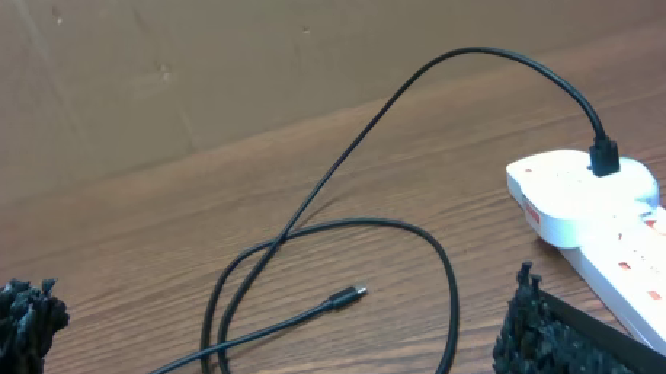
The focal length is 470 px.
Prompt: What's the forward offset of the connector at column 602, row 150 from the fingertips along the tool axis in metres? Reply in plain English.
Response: Around 0.177 metres forward.

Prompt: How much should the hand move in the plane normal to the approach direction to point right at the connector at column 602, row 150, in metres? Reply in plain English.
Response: You'd move 0.189 metres to the right and 0.052 metres down.

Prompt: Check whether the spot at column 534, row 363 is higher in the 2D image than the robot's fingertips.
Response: No.

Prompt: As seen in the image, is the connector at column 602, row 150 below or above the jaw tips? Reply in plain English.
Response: In the image, the connector at column 602, row 150 is above the jaw tips.

